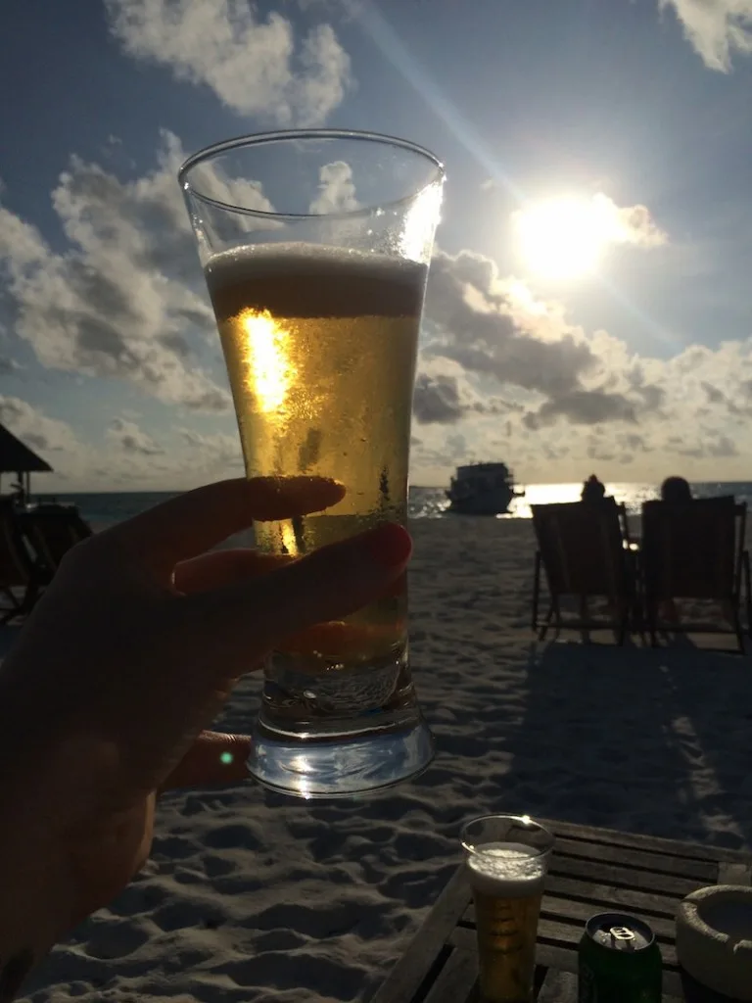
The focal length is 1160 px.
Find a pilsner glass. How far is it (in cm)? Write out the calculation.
Location: (324, 410)
Edges: (308, 134), (349, 791)
Size in the image = sqrt((349 - 308)^2 + (791 - 134)^2) = 658 px
True size: about 17.8 cm
Depth = focal length * true size / size in the image = 1160 * 17.8 / 658 = 31.4 cm
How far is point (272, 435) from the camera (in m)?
0.319
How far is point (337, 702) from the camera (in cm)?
30.3
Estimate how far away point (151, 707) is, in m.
0.276
